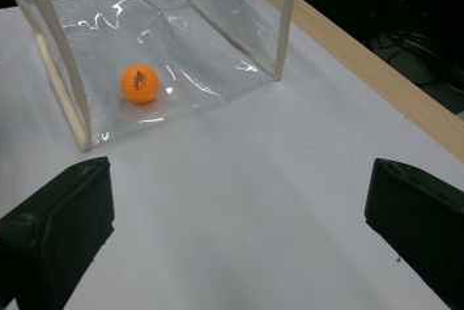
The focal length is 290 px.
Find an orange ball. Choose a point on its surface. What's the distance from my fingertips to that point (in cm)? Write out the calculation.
Where the fingertips would meet: pixel (237, 169), depth ≈ 11.2 cm
Orange ball: pixel (139, 83), depth ≈ 29.1 cm
Forward = object depth - fingertip depth = 29.1 - 11.2 = 17.9 cm
Right of the fingertips ≈ -8.7 cm
Down from the fingertips ≈ -7.8 cm
Distance = sqrt(forward^2 + right^2 + down^2) = sqrt(17.9^2 + (-8.7)^2 + (-7.8)^2) = 21.4 cm
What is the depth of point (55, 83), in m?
0.312
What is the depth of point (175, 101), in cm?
32.2
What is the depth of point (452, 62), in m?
1.329
